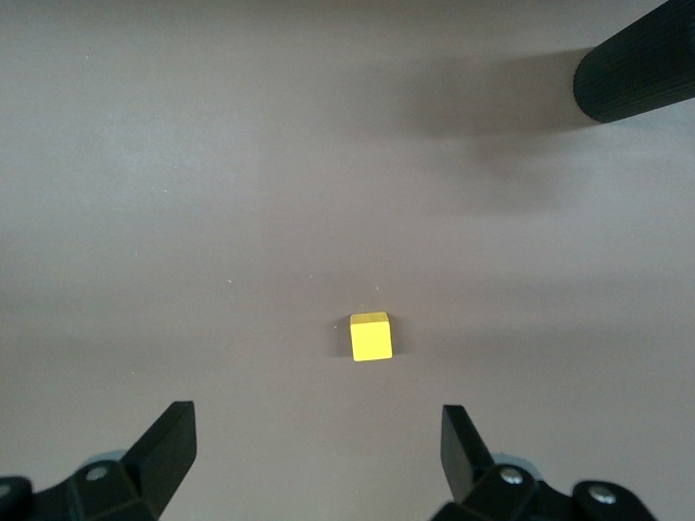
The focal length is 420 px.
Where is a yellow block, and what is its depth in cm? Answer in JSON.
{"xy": [370, 337], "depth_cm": 52.8}
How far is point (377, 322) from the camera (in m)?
0.527
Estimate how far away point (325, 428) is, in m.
0.605
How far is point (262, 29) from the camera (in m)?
0.522
